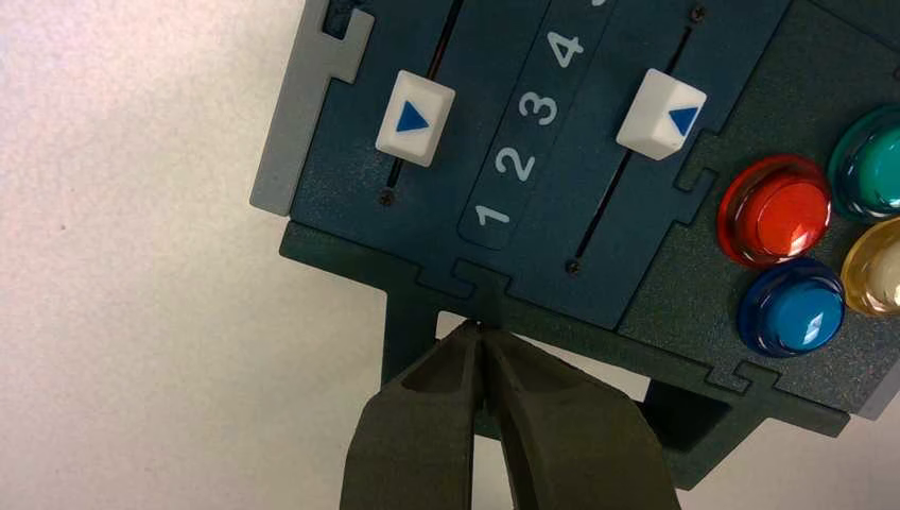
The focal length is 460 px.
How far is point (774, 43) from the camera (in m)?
0.117
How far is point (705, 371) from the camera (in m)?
0.147
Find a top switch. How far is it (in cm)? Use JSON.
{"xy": [667, 105], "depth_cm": 10.4}
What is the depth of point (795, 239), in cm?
12.5
